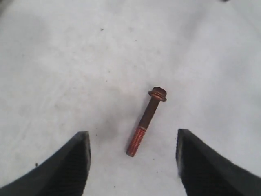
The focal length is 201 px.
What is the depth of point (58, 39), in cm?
21.9
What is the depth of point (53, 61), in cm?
21.0
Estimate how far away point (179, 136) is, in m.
0.114
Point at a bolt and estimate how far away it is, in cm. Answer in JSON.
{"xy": [149, 118], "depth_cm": 21.7}
